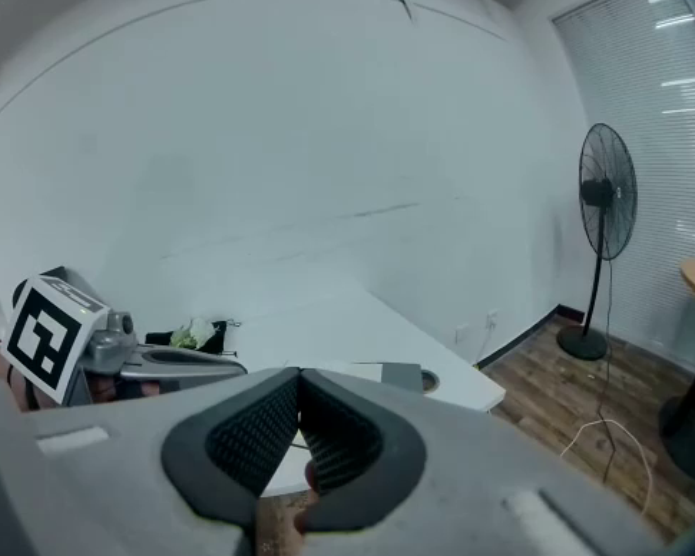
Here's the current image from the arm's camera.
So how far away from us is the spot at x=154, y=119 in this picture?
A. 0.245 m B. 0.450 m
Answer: B.
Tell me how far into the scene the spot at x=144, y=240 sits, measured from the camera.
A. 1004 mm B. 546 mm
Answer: B.
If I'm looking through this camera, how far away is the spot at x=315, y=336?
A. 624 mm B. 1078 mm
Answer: A.
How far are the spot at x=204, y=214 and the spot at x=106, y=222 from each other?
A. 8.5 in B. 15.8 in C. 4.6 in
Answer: B.
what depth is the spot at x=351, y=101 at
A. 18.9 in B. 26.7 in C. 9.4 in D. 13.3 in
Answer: B.
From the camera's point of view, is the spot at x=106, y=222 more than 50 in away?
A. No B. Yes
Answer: A.
